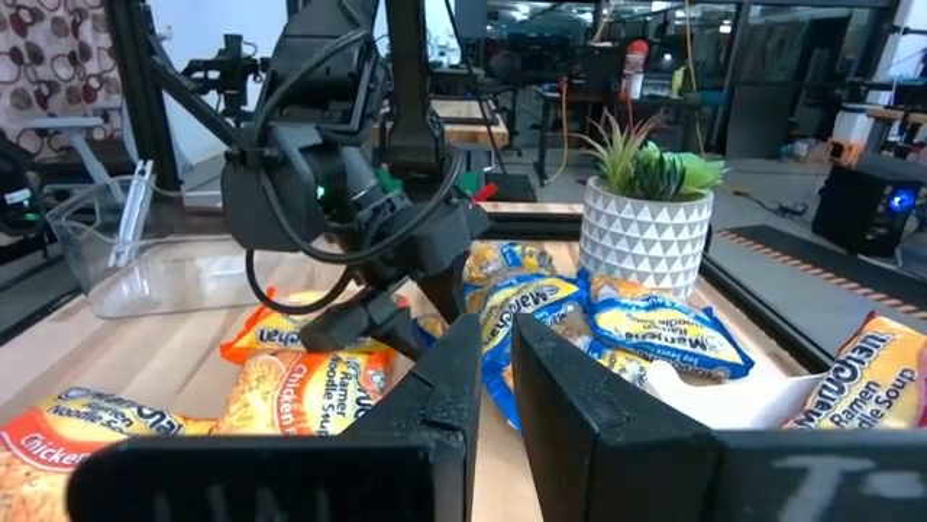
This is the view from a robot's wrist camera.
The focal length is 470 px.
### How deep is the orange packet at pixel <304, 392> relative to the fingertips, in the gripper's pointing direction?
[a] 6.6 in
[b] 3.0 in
[a] 6.6 in

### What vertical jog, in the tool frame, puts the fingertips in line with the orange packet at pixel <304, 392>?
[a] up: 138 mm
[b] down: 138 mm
[b] down: 138 mm

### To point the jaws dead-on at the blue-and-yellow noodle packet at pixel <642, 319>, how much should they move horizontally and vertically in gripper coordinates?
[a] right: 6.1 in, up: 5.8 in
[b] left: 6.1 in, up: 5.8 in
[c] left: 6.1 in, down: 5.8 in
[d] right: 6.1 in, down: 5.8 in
[d] right: 6.1 in, down: 5.8 in

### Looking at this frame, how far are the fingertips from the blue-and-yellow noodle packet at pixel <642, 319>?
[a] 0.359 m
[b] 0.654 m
[a] 0.359 m

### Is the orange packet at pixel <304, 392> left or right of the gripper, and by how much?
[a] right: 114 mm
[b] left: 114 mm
[b] left: 114 mm

